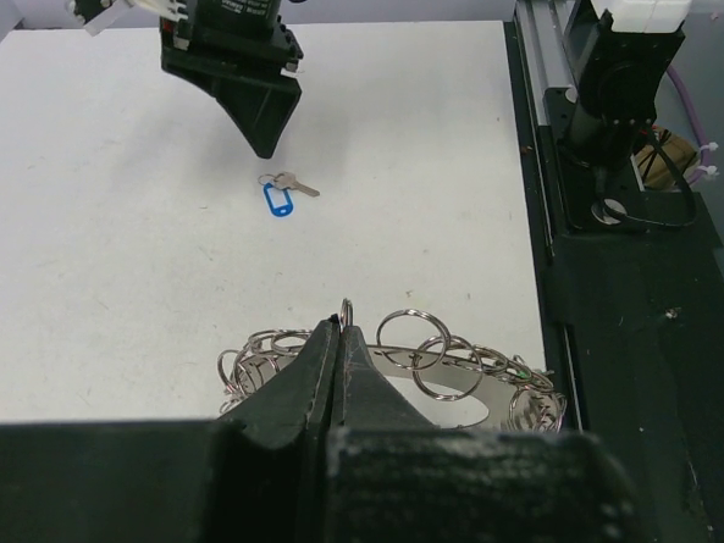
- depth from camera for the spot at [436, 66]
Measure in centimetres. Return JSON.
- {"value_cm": 58}
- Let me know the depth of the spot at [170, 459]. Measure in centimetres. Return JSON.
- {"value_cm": 3}
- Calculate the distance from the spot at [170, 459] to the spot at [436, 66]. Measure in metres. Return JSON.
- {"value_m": 0.62}
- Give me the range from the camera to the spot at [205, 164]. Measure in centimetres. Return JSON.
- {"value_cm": 51}
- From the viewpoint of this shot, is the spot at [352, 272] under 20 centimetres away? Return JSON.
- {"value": false}
